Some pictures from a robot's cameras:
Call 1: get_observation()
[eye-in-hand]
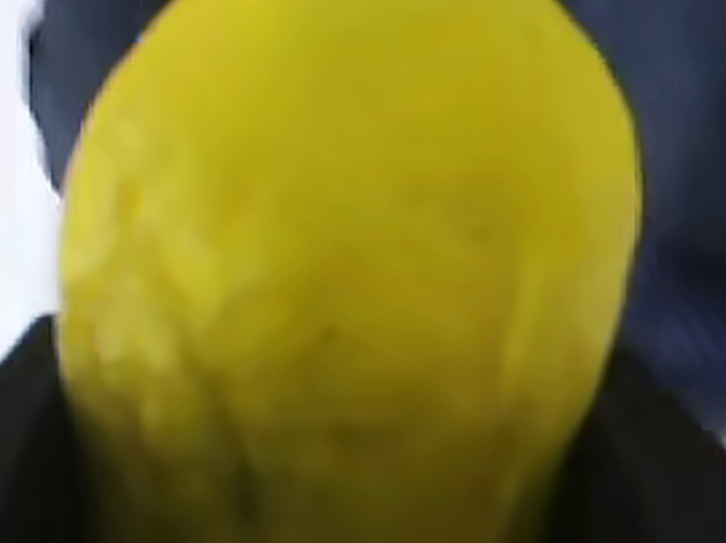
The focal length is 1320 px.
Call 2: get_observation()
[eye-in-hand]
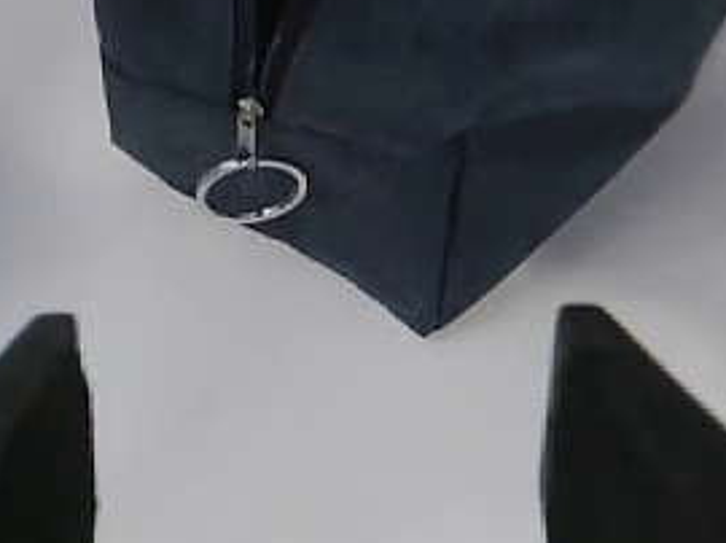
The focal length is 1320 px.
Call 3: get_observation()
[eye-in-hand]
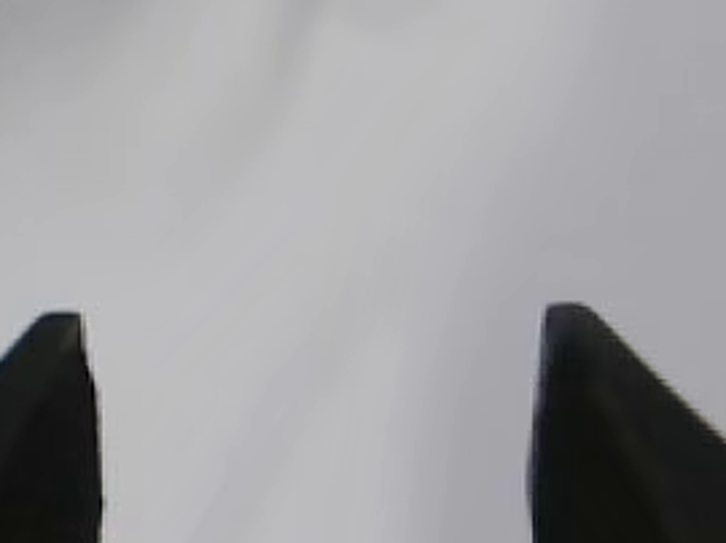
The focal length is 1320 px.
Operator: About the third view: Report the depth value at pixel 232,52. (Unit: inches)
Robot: 16.0 inches
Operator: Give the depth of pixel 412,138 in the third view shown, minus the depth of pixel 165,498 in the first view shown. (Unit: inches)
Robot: 12.5 inches
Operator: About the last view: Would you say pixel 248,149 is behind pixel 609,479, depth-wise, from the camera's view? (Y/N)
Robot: Y
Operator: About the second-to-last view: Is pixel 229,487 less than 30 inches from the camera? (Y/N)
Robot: Y
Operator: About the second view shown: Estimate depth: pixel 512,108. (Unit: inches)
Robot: 12.2 inches
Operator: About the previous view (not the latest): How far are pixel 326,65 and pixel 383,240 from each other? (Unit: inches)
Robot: 3.5 inches
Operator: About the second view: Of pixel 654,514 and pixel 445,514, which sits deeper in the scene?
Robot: Pixel 445,514
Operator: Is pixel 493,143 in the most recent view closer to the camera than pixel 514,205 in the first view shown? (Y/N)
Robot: N
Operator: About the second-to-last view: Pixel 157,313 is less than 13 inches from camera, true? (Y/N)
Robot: N
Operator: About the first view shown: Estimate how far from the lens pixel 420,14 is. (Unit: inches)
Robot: 3.3 inches
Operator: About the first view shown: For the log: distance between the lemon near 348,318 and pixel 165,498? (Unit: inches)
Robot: 0.8 inches
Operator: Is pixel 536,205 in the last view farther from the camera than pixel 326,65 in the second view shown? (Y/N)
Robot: Y
